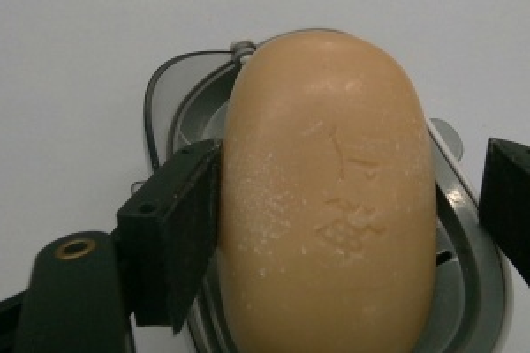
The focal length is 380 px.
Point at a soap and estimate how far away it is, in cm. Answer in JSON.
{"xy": [329, 216], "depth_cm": 8.0}
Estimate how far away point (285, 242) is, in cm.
8.0
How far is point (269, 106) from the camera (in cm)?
8.8
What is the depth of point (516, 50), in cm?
22.7
